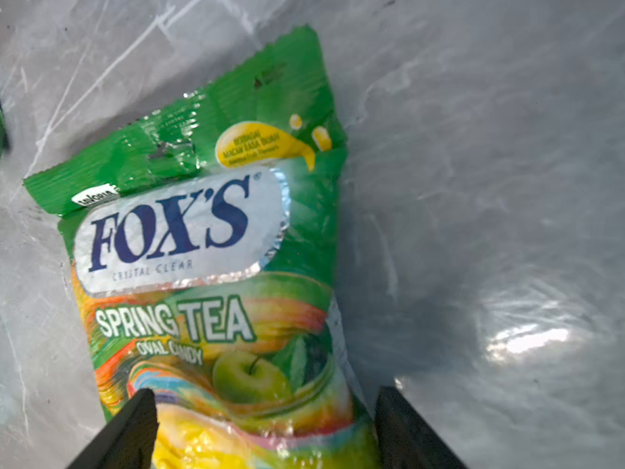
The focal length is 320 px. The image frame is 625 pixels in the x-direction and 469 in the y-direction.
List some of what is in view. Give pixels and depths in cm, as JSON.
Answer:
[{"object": "packet", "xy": [214, 287], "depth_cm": 8.6}]

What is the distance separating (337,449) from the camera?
88 millimetres

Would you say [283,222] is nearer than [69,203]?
Yes

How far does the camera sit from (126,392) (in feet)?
0.356

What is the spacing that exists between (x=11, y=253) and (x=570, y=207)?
0.249 metres

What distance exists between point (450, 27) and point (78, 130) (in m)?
0.151

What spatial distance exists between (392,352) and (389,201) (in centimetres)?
4.8

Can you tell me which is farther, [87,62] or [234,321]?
[87,62]

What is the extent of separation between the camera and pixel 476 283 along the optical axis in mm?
103

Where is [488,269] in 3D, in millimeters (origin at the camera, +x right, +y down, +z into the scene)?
(50, 9, 101)

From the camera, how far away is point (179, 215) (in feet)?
0.309

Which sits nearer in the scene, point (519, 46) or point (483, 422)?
point (519, 46)

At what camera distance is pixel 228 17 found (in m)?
0.106

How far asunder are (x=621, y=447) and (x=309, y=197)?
107mm

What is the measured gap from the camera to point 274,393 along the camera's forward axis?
0.085 meters

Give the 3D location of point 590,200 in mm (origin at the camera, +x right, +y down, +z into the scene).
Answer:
(70, -8, 93)

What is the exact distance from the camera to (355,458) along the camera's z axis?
0.298 feet

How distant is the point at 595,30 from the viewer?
8.6 cm
